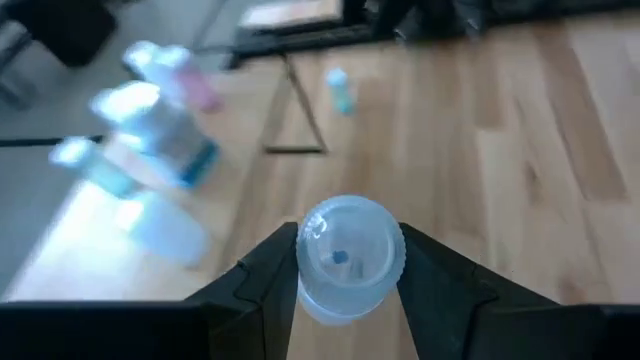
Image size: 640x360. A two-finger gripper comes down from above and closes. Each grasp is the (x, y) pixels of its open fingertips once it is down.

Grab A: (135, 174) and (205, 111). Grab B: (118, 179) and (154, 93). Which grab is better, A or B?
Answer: B

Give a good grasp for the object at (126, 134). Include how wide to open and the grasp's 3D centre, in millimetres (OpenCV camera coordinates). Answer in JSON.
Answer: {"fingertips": [[120, 158], [193, 97]], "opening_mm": 73, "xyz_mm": [-129, -44, 253]}

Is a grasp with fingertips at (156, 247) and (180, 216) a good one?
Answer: No

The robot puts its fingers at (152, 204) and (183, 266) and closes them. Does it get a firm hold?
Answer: Yes

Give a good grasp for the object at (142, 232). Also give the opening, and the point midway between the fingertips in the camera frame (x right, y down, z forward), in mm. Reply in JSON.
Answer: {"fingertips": [[142, 266], [193, 199]], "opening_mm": 54, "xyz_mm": [-107, 34, 225]}

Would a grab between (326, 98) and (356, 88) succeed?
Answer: Yes

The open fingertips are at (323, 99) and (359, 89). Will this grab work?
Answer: Yes

